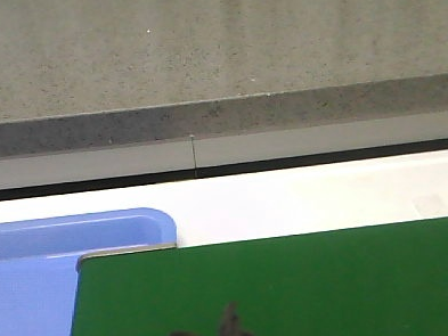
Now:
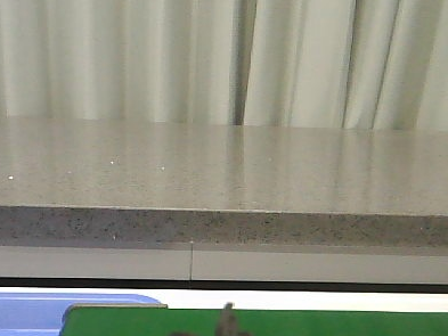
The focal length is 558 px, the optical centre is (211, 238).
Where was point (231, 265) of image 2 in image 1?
[236, 151]
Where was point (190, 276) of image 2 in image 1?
[196, 164]
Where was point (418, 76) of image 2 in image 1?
out of view
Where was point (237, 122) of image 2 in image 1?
out of view
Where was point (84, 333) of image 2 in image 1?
[101, 291]
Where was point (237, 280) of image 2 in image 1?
[244, 163]
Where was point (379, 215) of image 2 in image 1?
[391, 81]
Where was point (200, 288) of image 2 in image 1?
[206, 175]
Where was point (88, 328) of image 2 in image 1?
[103, 284]
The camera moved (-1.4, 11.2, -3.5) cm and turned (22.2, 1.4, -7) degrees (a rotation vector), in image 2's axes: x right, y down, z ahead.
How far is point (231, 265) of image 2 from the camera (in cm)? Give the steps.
In image 1: (236, 151)
Lens distortion: small
Without the rotation = (236, 151) rotated by (-22.2, -1.4, 7) degrees = (220, 373)
Shift in y = 373 - 265 = 108 px
Pixels from centre = 373 - 238 = 135 px
Depth = (focal length * move down - pixels from centre * move ahead) / shift = (558 * 11.2 - 135 * (-3.5)) / 108 = (6249.6 - (-472.5)) / 108 = 6722.1 / 108 = 62.2 cm
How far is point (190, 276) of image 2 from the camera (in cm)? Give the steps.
In image 1: (196, 164)
Lens distortion: small
Without the rotation = (196, 164) rotated by (-22.2, -1.4, 7) degrees = (177, 381)
Shift in y = 381 - 276 = 105 px
Pixels from centre = 381 - 238 = 143 px
Depth = (focal length * move down - pixels from centre * move ahead) / shift = (558 * 11.2 - 143 * (-3.5)) / 105 = (6249.6 - (-500.5)) / 105 = 6750.1 / 105 = 64.3 cm
